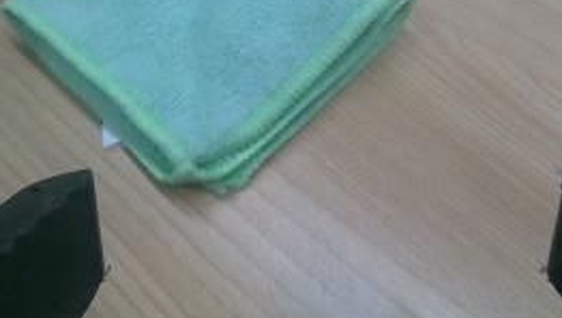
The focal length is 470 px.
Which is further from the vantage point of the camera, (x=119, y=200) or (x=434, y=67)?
(x=434, y=67)

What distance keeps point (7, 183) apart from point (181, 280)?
0.076 metres

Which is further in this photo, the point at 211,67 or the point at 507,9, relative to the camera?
the point at 507,9

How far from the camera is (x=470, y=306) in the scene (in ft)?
0.480

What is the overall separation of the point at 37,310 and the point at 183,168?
88 millimetres

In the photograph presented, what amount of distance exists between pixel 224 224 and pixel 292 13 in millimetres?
81

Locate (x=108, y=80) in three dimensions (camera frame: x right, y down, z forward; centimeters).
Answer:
(-6.2, -2.8, 16.7)

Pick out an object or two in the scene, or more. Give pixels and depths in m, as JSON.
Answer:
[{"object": "cloth", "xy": [204, 24], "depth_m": 0.177}]

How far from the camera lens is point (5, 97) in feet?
0.617

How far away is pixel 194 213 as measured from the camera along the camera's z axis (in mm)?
163

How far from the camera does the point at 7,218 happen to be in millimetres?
69

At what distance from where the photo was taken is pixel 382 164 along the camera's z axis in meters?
0.171

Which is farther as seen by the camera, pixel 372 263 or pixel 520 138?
pixel 520 138

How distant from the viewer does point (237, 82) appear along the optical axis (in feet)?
0.544

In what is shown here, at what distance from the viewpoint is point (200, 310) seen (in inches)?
5.77

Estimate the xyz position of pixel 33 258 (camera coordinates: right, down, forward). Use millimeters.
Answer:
(-36, 14, 67)

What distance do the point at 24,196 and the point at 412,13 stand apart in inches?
7.16

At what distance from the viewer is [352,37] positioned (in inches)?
6.65
